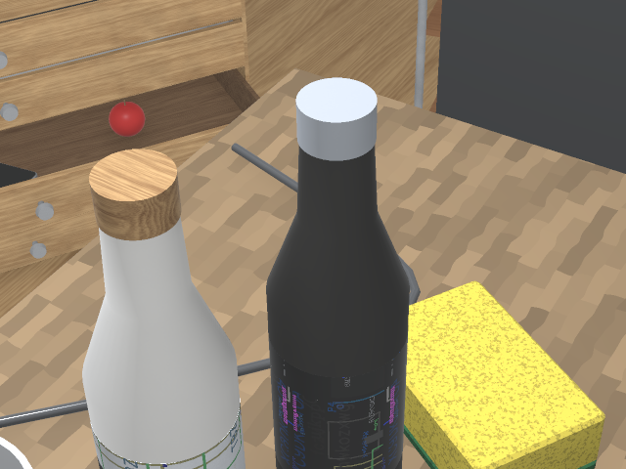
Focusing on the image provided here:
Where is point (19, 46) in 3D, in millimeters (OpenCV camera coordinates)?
(-448, -287, 1873)

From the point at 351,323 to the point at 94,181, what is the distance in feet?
0.413

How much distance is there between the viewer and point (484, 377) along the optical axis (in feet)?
1.990

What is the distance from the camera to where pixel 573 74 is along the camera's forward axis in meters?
1.094

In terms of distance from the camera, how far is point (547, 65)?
3.623ft

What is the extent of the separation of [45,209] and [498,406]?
4.471 ft

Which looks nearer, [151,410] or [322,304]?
[151,410]

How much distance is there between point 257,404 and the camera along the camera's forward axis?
64.9 centimetres

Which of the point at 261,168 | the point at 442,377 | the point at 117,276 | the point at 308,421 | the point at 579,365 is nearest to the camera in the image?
the point at 117,276

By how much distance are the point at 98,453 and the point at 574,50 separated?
2.337 feet

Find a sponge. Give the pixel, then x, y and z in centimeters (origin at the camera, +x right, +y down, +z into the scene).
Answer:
[490, 391], at (8.7, 7.7, 59.9)

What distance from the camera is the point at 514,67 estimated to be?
3.691ft

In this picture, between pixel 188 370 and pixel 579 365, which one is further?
pixel 579 365

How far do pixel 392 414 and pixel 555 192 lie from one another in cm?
29.6

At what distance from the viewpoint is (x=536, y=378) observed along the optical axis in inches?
23.84

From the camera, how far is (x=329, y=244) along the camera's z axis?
477 mm

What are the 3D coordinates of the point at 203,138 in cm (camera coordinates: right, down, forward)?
(-17.2, -15.2, 194.6)

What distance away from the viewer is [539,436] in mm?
577
